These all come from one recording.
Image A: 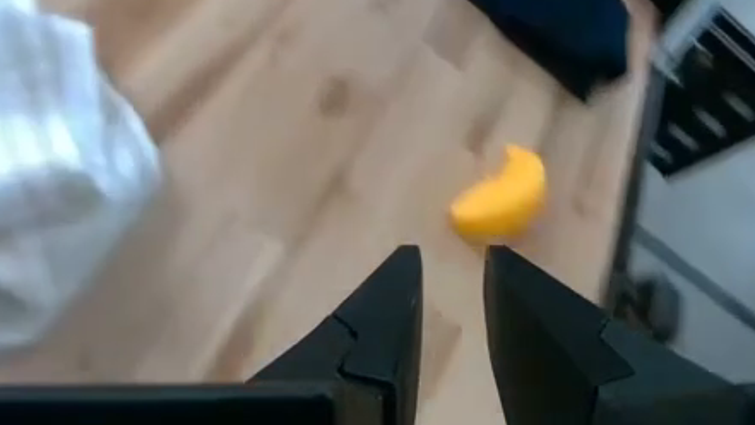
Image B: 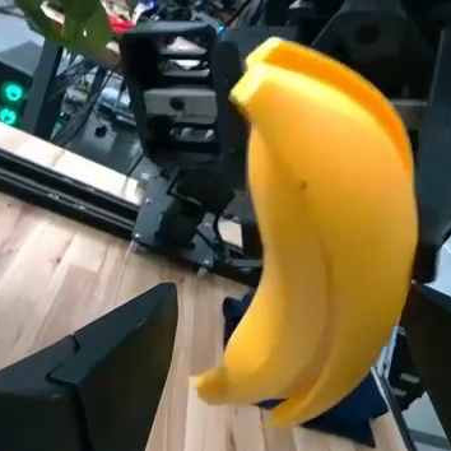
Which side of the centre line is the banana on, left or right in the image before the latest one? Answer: right
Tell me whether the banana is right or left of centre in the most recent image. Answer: right
